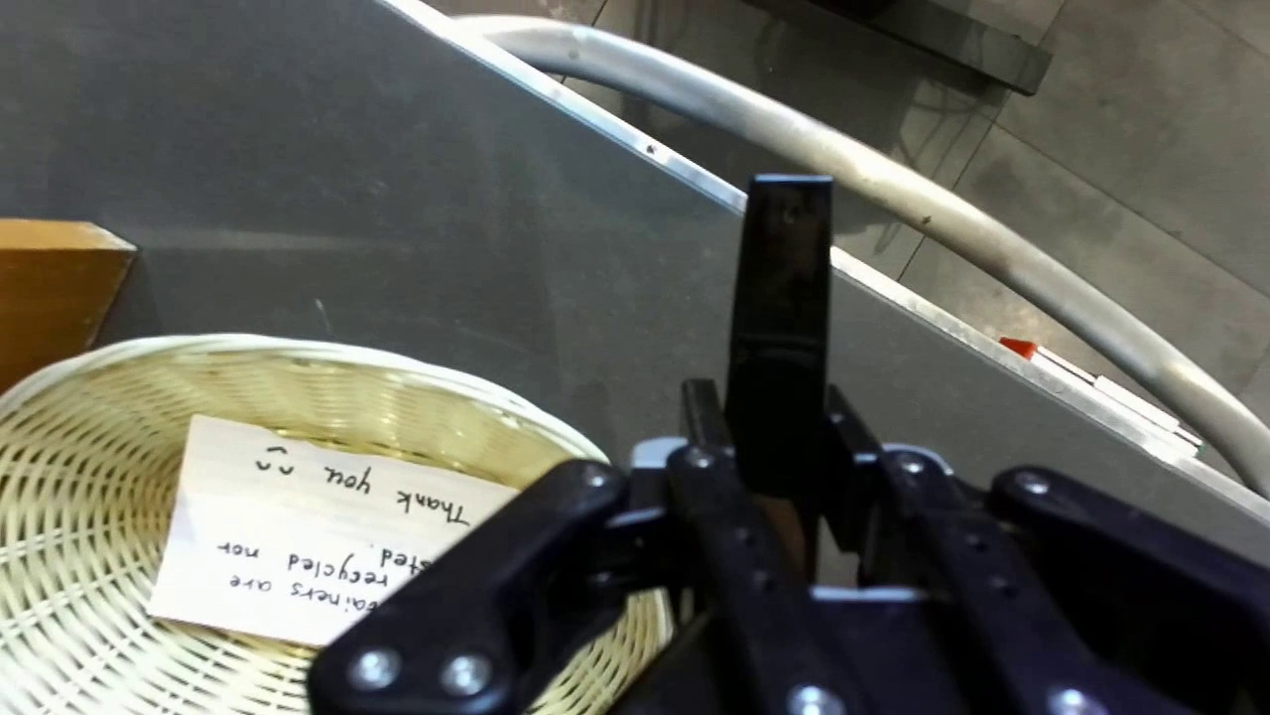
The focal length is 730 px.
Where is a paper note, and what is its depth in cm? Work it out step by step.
Position in the image: (311, 524)
Edge pixels: (310, 644), (353, 455)
Span in pixels = sqrt((353 - 310)^2 + (644 - 455)^2) = 194 px
True span: about 7.3 cm
Distance from the camera = focal length * true span / span in pixels = 730 * 7.3 / 194 = 27.5 cm
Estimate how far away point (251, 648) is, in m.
0.28
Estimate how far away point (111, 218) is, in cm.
26.4
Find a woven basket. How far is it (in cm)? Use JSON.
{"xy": [94, 415], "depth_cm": 23.7}
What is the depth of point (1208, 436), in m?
0.40
